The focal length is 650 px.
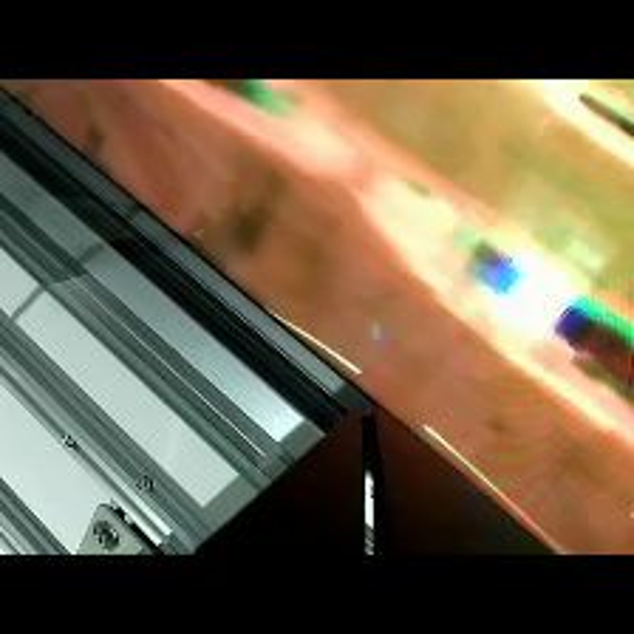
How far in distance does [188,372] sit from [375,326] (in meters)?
0.101

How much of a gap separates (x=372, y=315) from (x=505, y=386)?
0.060 meters

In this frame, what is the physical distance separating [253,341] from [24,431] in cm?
17.4

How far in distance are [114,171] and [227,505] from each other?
6.90 inches

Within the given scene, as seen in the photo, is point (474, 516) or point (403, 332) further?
point (403, 332)

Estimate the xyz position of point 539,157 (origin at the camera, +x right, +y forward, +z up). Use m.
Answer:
(0.092, 0.227, 0.068)

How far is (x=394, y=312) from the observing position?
26.6cm

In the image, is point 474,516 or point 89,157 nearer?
point 474,516

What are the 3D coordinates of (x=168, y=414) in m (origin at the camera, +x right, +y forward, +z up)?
(-0.056, 0.336, -0.032)

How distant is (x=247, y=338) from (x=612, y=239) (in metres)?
0.154

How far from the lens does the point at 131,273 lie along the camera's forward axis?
0.322 meters

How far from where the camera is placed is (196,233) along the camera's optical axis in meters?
0.298

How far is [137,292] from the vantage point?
32.4cm

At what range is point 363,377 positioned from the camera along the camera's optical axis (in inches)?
11.03

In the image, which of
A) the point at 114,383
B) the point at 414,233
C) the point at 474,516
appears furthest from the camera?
the point at 114,383

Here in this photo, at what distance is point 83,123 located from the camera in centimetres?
30.9

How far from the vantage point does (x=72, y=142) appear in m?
0.315

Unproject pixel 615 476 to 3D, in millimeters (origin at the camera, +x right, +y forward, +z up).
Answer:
(128, 246, -47)

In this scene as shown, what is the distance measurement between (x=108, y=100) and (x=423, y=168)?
0.150m

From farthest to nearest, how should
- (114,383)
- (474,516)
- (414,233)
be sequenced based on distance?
1. (114,383)
2. (414,233)
3. (474,516)

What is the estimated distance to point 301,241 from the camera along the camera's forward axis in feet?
0.904

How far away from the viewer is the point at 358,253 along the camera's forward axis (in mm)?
266

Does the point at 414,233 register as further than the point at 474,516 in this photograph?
Yes
